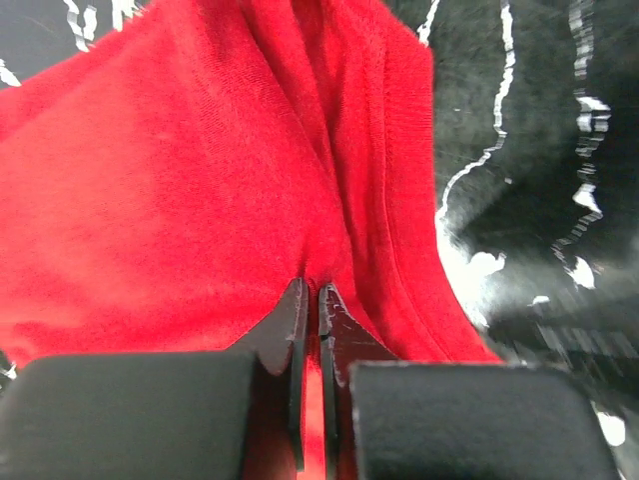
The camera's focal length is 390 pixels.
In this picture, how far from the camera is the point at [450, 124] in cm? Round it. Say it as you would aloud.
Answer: Fifteen centimetres.
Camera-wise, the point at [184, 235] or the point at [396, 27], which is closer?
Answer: The point at [396, 27].
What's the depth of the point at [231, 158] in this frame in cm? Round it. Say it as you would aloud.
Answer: Fifteen centimetres.
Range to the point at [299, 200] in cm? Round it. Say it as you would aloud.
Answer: Fifteen centimetres.
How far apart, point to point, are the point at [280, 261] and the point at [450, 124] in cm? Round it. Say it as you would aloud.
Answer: Nine centimetres.
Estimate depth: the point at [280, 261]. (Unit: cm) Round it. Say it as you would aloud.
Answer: Fifteen centimetres.
